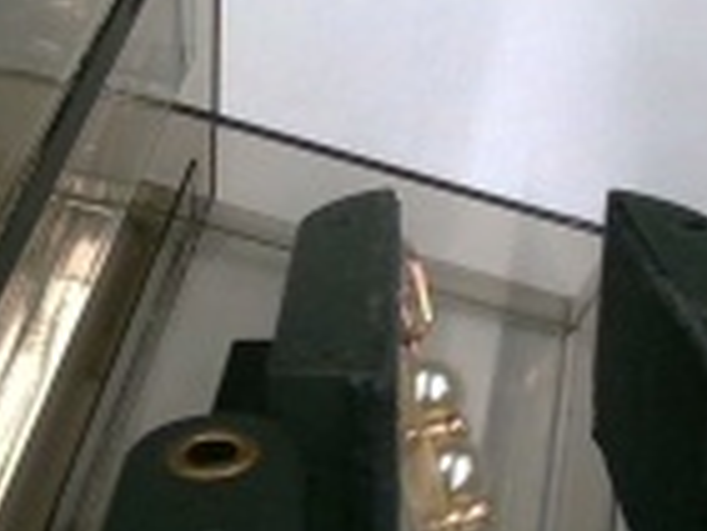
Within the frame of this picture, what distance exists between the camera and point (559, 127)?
0.197 m

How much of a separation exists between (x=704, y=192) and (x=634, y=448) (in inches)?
4.73

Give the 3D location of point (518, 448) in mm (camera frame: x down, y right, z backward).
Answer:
(27, 25, -160)

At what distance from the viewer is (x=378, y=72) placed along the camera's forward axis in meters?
0.198

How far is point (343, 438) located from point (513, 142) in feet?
0.416

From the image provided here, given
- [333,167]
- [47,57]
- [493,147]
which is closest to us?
[47,57]

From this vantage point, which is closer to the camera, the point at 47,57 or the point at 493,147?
the point at 47,57

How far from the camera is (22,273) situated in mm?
104

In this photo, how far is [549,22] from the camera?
0.690ft

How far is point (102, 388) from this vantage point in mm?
154

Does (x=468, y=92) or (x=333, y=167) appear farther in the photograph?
(x=468, y=92)

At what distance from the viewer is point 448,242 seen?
16.4cm

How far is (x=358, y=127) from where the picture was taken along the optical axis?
191 millimetres

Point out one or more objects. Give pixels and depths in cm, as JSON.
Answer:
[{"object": "pearl hair clip", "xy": [463, 528], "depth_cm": 15.1}]

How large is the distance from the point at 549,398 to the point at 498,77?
0.066 m

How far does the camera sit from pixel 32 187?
0.100 m

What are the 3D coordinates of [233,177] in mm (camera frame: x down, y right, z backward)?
(-13, -18, -164)

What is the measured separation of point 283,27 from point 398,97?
26 mm
